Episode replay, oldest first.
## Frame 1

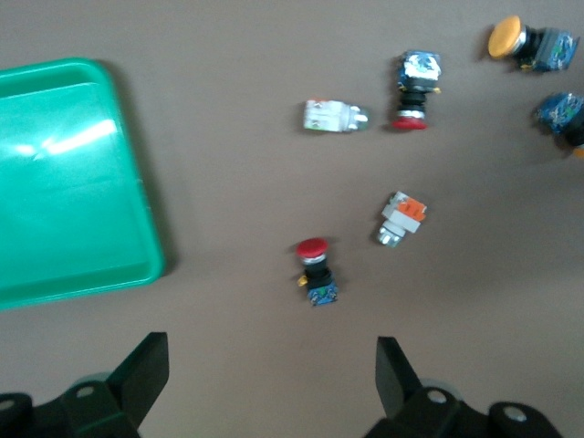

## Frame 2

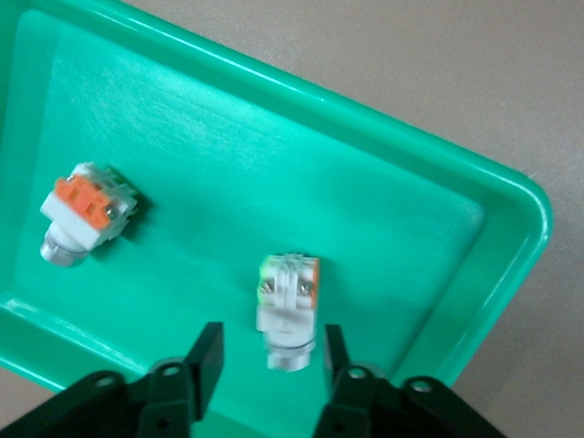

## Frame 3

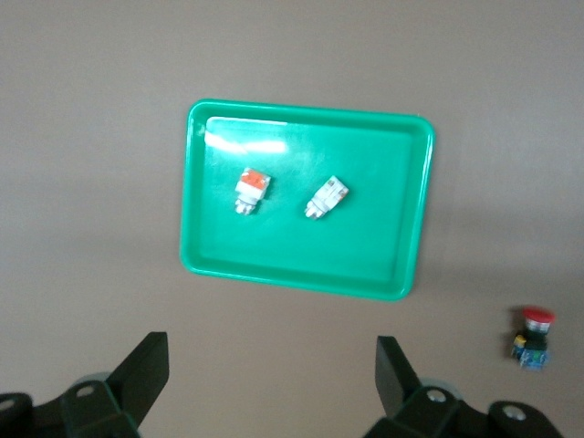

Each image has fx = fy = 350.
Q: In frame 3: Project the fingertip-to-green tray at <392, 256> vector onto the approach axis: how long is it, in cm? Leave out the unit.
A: 34.5
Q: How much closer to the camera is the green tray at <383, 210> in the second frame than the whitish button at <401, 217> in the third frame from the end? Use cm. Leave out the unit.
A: 20.2
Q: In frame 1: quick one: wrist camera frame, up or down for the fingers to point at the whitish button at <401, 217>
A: up
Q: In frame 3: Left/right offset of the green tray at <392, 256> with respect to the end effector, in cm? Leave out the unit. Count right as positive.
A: 15.1
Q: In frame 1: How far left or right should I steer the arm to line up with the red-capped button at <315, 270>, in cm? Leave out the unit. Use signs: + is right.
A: 3.4
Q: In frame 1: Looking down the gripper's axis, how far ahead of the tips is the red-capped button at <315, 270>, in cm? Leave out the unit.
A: 25.7
